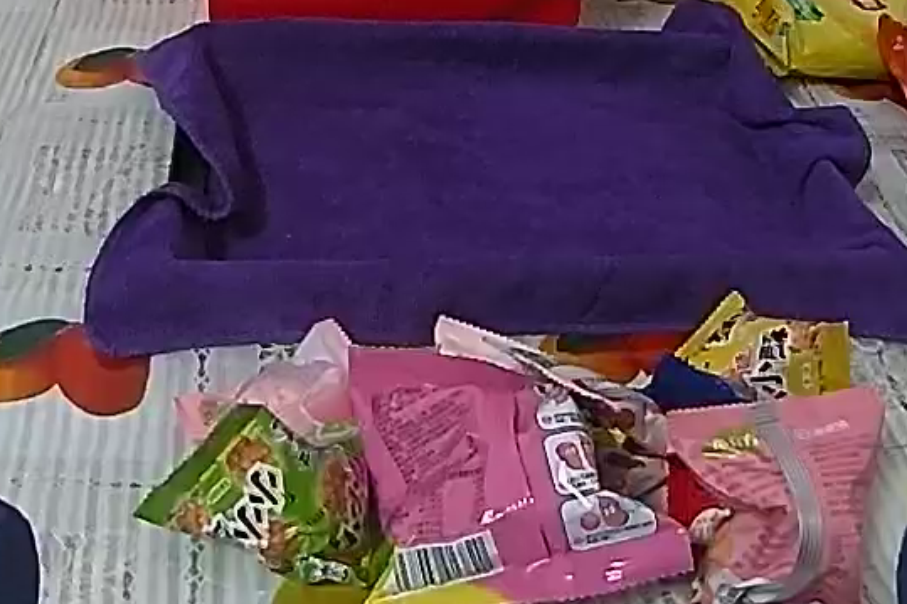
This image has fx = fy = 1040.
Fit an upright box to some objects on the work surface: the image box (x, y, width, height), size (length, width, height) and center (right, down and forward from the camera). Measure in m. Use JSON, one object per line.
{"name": "green candy bag", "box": [135, 404, 237, 180], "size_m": [0.077, 0.039, 0.058], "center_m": [-0.066, 0.070, 0.336]}

